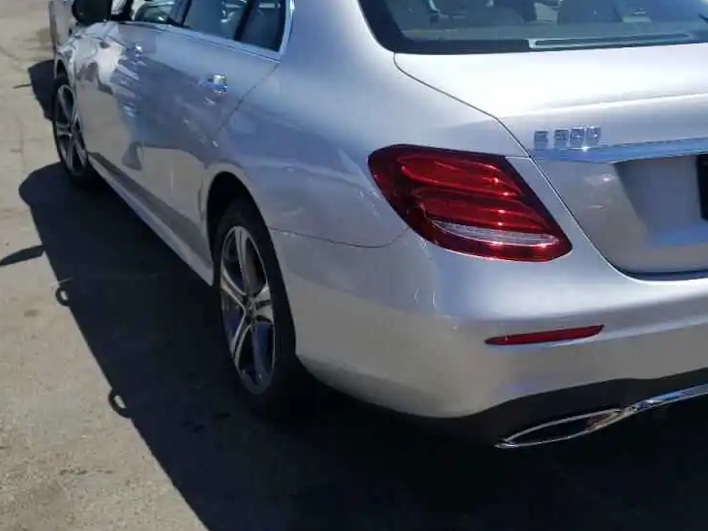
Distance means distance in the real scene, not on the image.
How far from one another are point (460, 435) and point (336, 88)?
3.43ft

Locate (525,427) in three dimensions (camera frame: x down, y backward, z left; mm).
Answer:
(406, -2627, -431)

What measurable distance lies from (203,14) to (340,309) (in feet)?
5.95

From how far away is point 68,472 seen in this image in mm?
3367

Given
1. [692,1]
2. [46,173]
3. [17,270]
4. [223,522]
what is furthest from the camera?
[46,173]

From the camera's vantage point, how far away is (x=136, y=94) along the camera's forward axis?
4.59 m

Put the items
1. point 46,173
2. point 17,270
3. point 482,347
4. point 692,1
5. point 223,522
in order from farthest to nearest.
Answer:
1. point 46,173
2. point 17,270
3. point 692,1
4. point 223,522
5. point 482,347

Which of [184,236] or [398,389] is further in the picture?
[184,236]

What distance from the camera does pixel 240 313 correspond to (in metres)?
3.67

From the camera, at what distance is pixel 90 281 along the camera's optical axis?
16.5 feet

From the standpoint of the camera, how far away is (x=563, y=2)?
346 cm

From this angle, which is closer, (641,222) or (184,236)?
(641,222)

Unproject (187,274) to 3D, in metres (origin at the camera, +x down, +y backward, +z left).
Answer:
(0.04, -5.10, 0.79)

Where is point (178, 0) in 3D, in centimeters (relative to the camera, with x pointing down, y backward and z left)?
(-114, -451, 75)

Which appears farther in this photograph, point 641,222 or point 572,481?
point 572,481

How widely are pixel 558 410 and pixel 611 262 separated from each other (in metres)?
0.39

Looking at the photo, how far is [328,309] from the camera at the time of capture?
2.93 metres

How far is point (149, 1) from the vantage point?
4.92 metres

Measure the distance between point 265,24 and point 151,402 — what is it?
139cm

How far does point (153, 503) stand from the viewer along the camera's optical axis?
318 centimetres

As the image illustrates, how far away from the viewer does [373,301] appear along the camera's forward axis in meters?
2.74

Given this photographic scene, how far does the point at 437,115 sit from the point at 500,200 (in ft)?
0.94

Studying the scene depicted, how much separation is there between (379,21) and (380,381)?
109cm
